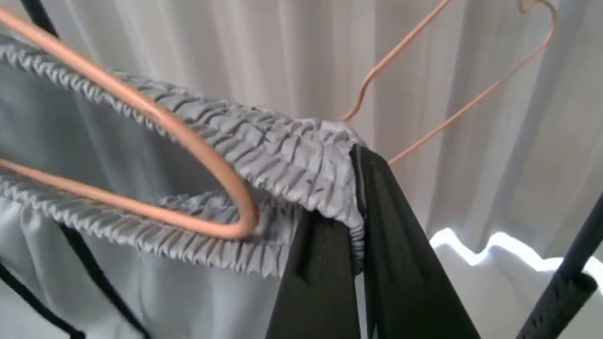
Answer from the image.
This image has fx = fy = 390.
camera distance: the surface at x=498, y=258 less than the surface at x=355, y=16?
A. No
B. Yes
A
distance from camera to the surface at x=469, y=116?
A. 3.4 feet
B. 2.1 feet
A
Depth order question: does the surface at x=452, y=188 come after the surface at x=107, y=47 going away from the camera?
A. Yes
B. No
B
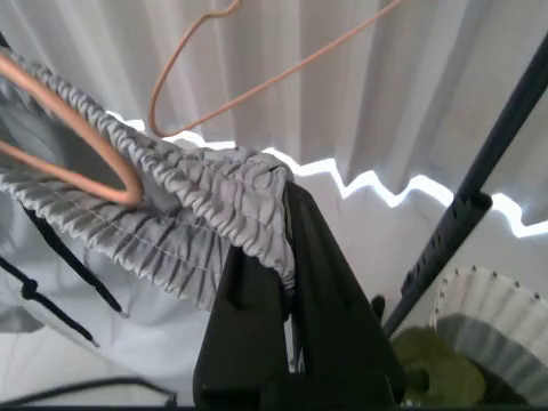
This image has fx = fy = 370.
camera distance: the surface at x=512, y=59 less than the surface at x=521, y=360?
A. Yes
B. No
B
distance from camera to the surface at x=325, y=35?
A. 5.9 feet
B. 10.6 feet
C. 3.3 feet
C
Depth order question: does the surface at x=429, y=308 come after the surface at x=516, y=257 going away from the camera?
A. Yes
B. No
B
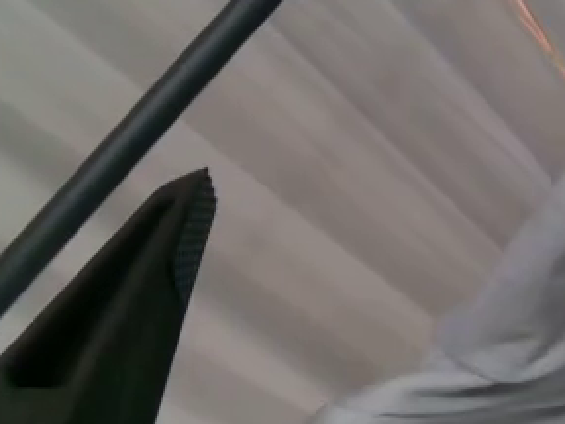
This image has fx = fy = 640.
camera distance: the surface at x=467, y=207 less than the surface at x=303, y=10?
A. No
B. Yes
A
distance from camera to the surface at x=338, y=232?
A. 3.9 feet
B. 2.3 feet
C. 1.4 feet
A
